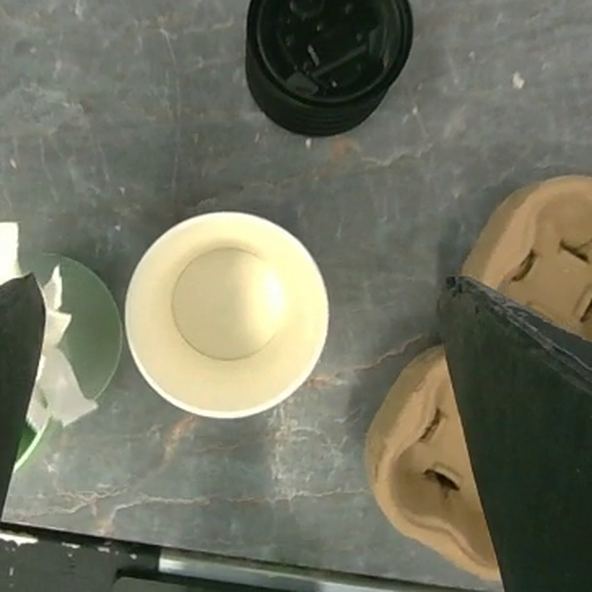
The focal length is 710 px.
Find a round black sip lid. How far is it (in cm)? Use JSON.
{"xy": [329, 18], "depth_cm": 39.3}
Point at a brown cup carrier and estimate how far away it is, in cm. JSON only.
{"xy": [578, 251], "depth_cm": 41.5}
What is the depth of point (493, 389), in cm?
11.7
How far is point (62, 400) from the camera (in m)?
0.244
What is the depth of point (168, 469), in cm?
44.1
